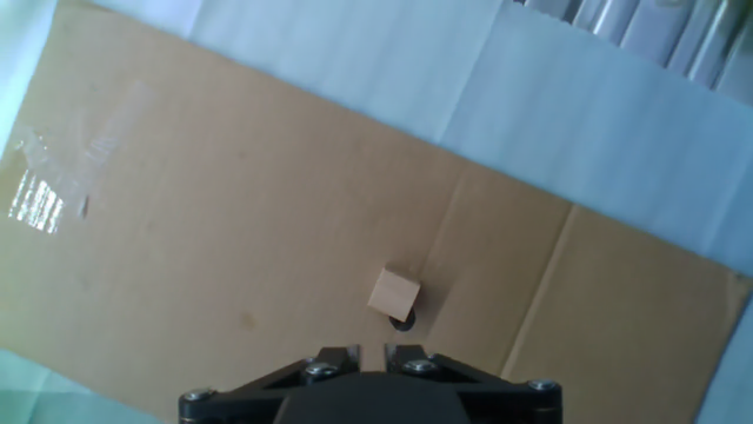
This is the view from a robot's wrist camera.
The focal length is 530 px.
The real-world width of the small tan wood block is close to 3 cm.
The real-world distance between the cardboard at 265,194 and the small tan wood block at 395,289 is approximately 13 cm.
